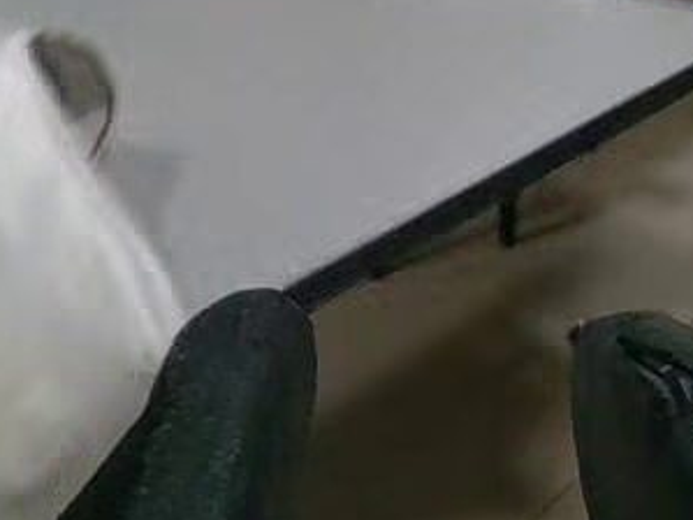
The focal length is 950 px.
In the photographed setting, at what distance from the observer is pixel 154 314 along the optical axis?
0.936ft

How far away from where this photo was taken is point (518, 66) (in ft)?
1.517

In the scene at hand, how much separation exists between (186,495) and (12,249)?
244mm

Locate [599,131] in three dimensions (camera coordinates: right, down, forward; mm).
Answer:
(112, -57, 418)

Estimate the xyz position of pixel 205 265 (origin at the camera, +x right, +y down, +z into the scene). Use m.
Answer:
(-0.050, 0.002, 0.337)

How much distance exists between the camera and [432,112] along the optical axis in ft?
1.398

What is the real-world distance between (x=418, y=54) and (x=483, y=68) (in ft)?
0.126

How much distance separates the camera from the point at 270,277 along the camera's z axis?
32.8 cm

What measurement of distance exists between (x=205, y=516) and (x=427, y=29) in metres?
0.475

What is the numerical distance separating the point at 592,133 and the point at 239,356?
1.174ft

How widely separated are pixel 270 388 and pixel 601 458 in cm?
3.3

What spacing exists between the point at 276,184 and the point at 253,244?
4.3cm

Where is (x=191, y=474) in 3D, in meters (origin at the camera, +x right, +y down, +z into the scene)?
(-0.011, 0.015, 0.067)

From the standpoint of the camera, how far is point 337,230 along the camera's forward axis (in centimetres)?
35.0

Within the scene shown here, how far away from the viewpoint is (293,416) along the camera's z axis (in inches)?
3.26

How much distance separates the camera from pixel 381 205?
363 millimetres

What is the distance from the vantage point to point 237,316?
0.091 meters

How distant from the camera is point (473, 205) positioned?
0.374 m
